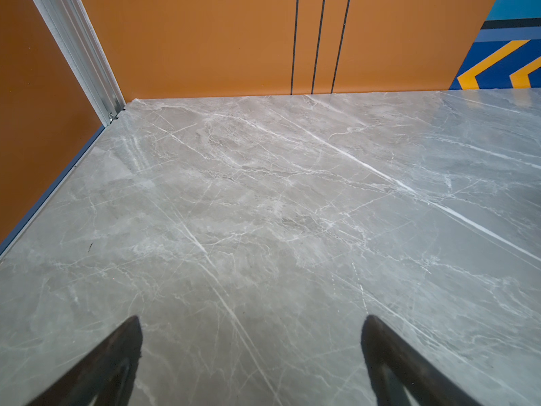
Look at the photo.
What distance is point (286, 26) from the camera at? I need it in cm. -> Maybe 34.8 cm.
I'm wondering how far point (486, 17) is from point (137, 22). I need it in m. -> roughly 0.522 m
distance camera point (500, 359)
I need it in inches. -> Its depth is about 6.1 in.
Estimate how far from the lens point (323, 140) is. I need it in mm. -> Approximately 304 mm.
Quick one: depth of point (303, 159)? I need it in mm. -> Estimated at 279 mm.
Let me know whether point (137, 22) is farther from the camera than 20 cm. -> Yes
